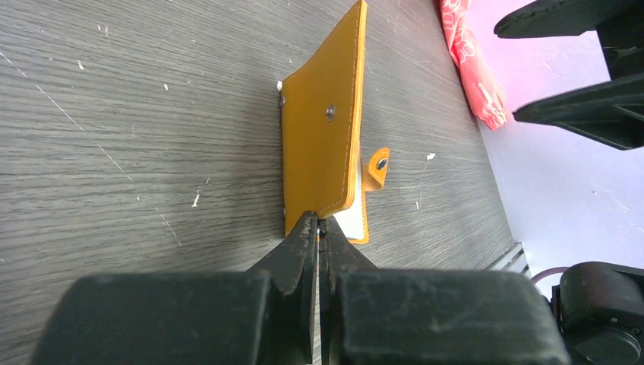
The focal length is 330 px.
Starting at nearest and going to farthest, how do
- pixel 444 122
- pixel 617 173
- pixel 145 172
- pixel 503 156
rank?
1. pixel 145 172
2. pixel 444 122
3. pixel 617 173
4. pixel 503 156

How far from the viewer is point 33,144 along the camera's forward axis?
11.4cm

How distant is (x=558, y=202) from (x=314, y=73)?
0.580 metres

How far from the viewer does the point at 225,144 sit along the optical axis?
176 millimetres

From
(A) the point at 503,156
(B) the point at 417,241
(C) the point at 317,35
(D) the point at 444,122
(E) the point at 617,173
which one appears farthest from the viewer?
(A) the point at 503,156

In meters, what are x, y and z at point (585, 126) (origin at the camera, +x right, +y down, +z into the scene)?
(0.142, -0.031, 0.176)

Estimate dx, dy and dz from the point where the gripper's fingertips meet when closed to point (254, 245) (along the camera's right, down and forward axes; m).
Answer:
(-0.033, 0.014, 0.023)

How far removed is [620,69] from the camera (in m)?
0.186

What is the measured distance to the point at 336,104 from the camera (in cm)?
14.4

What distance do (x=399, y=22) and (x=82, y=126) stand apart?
41.5cm

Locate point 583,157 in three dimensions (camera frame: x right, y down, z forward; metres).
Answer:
(0.435, -0.046, 0.539)

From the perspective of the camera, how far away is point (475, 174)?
20.15 inches

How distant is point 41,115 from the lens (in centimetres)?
11.8

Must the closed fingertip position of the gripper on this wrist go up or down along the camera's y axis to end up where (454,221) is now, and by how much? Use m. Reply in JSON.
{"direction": "down", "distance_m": 0.026}

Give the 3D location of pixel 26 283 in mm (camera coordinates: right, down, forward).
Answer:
(-95, 32, 104)

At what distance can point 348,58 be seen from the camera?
143mm

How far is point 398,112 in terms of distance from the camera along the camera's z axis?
354 mm

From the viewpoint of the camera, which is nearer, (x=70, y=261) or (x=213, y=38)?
(x=70, y=261)

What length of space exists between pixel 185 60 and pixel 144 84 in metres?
0.029

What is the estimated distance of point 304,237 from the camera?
0.371 ft

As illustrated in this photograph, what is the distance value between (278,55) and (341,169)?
5.46 inches

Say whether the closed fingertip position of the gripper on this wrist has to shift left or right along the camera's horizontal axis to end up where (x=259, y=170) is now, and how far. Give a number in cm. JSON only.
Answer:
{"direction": "left", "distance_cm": 3.3}

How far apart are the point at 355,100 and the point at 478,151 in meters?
0.498

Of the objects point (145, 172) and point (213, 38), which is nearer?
point (145, 172)

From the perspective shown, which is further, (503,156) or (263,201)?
(503,156)

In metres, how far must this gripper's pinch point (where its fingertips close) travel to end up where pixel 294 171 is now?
0.037

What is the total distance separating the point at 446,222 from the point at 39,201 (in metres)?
0.357
